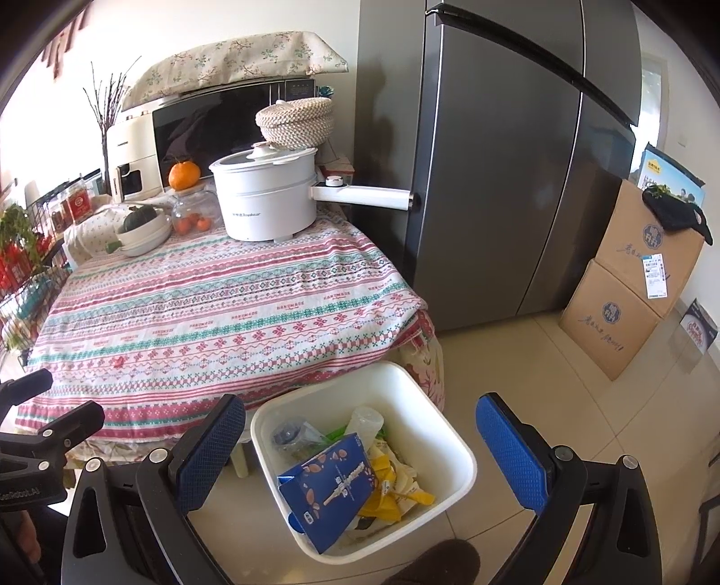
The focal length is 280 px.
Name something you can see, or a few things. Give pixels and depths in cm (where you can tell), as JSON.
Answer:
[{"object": "blue snack box", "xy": [326, 488], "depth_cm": 26.0}, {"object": "striped tablecloth", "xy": [216, 315], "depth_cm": 37.8}, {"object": "white plastic bin", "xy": [455, 455], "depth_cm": 30.2}, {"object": "clear plastic cup", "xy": [367, 421]}, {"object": "grey refrigerator", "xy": [504, 158], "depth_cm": 43.7}]

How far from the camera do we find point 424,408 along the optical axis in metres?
0.34

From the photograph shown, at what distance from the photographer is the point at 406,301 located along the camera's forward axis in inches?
14.88

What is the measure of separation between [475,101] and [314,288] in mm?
442

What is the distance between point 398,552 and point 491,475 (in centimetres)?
25.5

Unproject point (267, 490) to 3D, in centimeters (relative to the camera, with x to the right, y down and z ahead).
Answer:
(-18.9, 34.9, 45.3)

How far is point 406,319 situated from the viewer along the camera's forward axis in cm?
36.0

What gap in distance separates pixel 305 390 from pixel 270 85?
0.69 metres

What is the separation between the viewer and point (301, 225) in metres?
0.55

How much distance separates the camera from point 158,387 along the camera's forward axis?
27.4 cm

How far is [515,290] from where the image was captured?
0.72 meters

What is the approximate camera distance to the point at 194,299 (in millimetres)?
406

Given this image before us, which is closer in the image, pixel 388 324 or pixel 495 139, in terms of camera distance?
pixel 388 324

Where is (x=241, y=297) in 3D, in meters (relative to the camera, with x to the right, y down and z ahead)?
(-0.191, -0.030, 0.412)

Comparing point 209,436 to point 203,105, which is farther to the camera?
point 203,105

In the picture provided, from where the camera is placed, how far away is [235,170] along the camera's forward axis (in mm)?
412

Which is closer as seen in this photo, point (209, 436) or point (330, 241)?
point (209, 436)

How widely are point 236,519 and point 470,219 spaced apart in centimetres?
77.9
